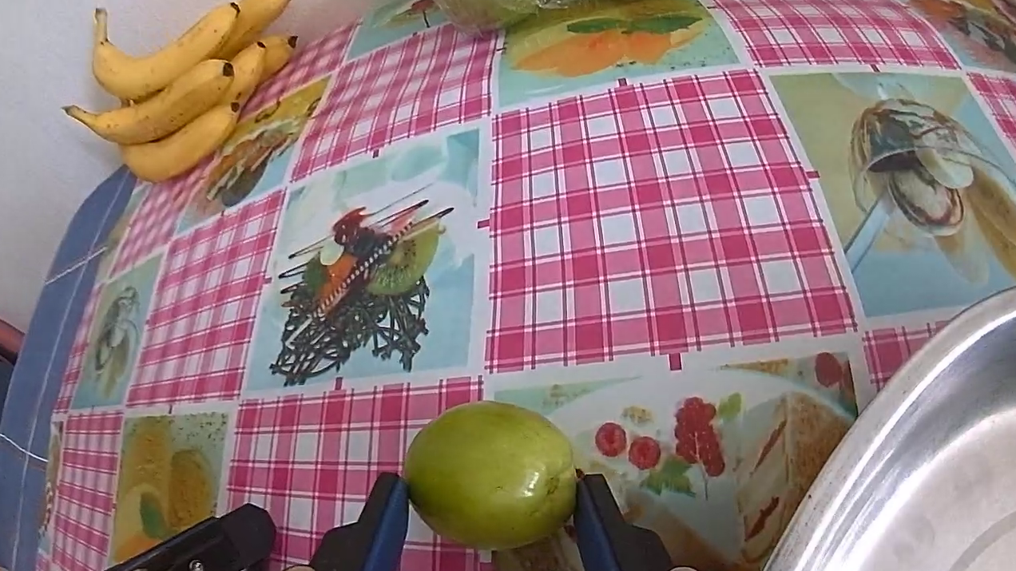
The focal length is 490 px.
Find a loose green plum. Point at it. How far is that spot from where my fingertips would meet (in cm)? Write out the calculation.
Where the fingertips would meet: pixel (489, 491), depth: about 12.9 cm
Loose green plum: pixel (490, 475), depth: about 10.7 cm
Forward = object depth - fingertip depth = 10.7 - 12.9 = -2.2 cm
Right of the fingertips: about 0.0 cm
Down from the fingertips: about -1.0 cm
Distance = sqrt(forward^2 + right^2 + down^2) = sqrt((-2.2)^2 + 0.0^2 + (-1.0)^2) = 2.4 cm
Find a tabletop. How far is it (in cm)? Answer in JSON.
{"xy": [668, 209], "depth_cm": 16.0}
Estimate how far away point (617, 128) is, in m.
0.18
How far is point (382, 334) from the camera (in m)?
0.19
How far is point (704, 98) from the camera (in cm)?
17.0
